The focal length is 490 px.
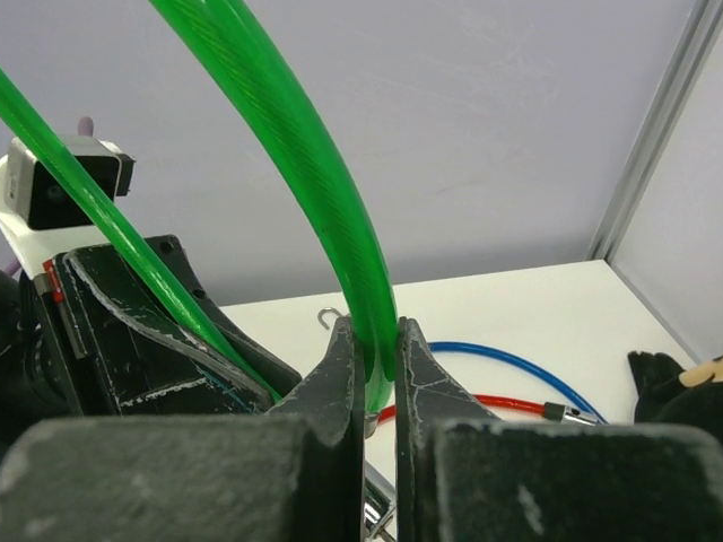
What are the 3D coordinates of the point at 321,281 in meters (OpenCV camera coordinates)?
(-0.061, 0.017, 0.765)

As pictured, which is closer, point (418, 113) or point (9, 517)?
point (9, 517)

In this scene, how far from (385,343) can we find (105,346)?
168 millimetres

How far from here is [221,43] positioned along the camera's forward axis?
76 millimetres

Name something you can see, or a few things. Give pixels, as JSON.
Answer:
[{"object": "green cable", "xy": [297, 148]}]

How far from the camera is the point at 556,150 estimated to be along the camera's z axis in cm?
69.4

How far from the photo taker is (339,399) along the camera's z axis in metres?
0.085

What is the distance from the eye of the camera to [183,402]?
8.80 inches

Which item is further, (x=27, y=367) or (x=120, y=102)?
(x=120, y=102)

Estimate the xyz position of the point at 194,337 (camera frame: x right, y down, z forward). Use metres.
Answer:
(-0.074, 0.030, 0.223)

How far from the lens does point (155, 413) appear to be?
22.6 centimetres

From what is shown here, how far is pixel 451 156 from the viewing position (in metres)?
0.664

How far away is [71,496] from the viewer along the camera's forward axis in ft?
0.107

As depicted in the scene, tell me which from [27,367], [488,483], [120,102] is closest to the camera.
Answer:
[488,483]

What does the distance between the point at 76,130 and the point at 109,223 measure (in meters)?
0.404

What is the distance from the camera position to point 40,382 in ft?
0.873

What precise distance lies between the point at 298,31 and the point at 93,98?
22.8 cm
